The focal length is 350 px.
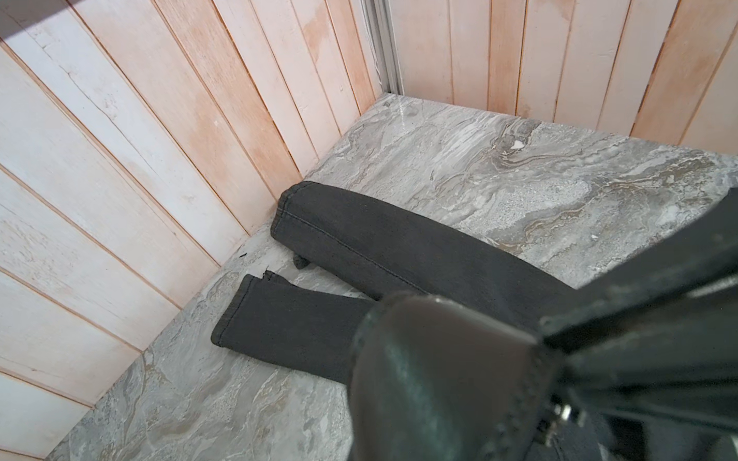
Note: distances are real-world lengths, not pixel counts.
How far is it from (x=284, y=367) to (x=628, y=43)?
1.967ft

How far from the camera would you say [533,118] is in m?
0.615

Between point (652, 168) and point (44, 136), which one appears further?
point (652, 168)

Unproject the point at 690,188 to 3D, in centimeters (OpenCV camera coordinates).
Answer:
(41.7, -5.2, 43.2)

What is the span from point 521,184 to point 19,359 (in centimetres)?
63.0

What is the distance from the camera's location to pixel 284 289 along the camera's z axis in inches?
18.30

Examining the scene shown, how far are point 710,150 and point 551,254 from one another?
0.307m

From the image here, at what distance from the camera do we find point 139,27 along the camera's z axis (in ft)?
1.251

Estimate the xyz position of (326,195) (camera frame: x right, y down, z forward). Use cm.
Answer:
(-6.3, -4.9, 52.5)

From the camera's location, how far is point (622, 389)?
2.65 inches

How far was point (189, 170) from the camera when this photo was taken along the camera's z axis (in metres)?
0.464

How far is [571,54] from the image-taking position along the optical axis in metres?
0.511

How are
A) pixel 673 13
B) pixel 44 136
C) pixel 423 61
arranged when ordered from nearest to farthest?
1. pixel 44 136
2. pixel 673 13
3. pixel 423 61

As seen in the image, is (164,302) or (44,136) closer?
(44,136)

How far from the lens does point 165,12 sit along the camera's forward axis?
1.297ft

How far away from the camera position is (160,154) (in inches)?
16.98

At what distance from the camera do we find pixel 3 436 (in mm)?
384

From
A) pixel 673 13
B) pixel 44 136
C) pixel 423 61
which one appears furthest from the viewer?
pixel 423 61

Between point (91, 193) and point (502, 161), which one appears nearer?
point (91, 193)

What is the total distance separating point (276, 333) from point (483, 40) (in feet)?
1.754

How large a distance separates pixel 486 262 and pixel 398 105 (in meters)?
0.386

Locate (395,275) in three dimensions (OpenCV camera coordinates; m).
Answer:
(0.034, 0.053, 0.431)

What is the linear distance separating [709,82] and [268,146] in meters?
0.616
